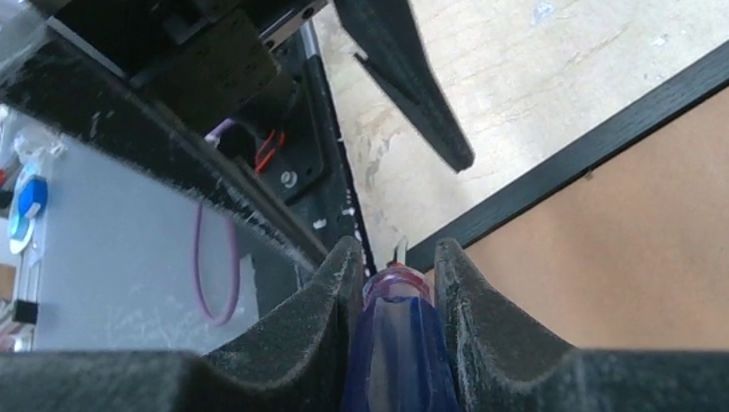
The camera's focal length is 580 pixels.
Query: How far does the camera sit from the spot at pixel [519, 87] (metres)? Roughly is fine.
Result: 0.36 m
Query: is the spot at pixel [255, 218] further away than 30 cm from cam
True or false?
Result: false
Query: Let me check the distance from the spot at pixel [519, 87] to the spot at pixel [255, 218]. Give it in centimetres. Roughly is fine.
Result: 23 cm
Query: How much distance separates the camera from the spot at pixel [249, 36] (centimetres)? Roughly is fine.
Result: 19 cm
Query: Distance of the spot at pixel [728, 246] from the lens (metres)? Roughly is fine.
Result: 0.24 m
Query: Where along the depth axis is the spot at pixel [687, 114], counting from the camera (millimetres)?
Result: 269 mm
